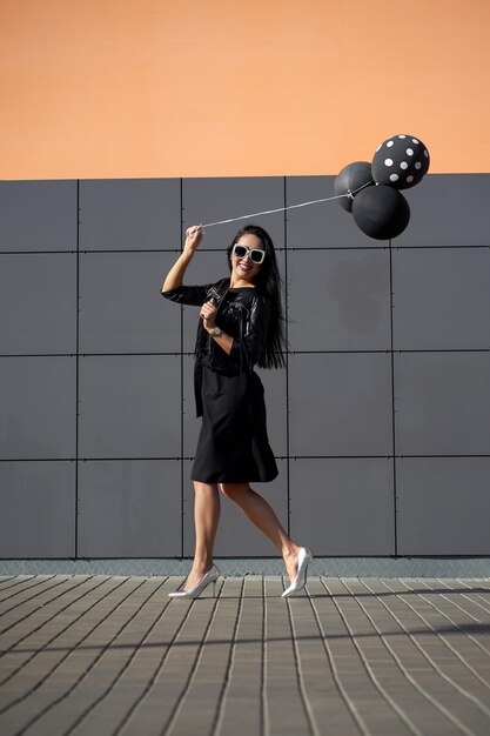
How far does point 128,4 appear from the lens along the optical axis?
7.98 metres

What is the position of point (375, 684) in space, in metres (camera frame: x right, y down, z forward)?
(0.44, 1.06, 3.81)

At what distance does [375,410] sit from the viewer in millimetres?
7219

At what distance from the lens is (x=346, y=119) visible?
25.6 ft

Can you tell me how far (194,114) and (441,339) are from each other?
2.31 m

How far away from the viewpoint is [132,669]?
13.3ft

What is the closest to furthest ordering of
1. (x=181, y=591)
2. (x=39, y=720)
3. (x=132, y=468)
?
(x=39, y=720), (x=181, y=591), (x=132, y=468)

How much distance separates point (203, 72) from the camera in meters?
7.91

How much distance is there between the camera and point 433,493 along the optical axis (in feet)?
23.5

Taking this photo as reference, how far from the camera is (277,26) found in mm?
7926

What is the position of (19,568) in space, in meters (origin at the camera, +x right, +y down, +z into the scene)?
(-1.44, 1.28, 7.23)

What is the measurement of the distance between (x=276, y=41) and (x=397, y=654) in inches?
193

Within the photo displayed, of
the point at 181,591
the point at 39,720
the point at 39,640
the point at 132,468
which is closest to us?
the point at 39,720

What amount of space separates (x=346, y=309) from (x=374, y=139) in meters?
1.30

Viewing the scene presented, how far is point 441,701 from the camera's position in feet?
11.6

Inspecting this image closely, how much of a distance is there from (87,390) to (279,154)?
6.83 ft

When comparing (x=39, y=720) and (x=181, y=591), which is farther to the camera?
(x=181, y=591)

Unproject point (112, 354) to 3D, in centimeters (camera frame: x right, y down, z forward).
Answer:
(-86, -9, 734)

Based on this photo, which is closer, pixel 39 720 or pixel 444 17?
pixel 39 720

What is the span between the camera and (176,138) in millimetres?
7781

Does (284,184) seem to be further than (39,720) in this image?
Yes

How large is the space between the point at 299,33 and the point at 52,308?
2.59 metres

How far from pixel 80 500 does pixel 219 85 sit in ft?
9.88
